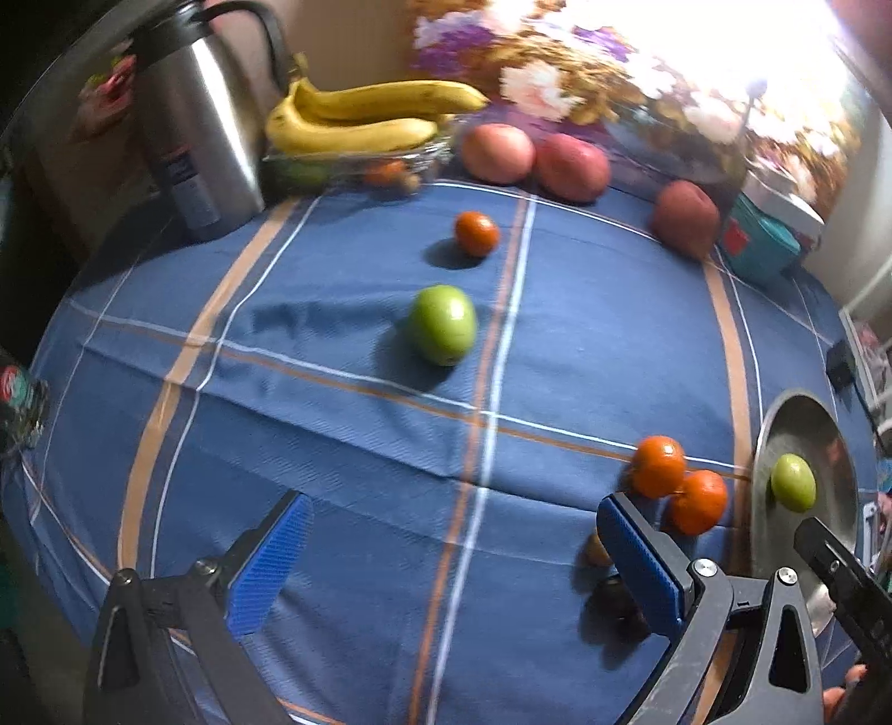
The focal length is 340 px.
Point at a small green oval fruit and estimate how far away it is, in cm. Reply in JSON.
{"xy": [441, 318], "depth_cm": 18.7}
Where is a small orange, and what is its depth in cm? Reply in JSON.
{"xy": [698, 507], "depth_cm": 14.9}
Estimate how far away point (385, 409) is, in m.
0.197
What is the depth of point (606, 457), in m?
0.190
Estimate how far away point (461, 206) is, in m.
0.277
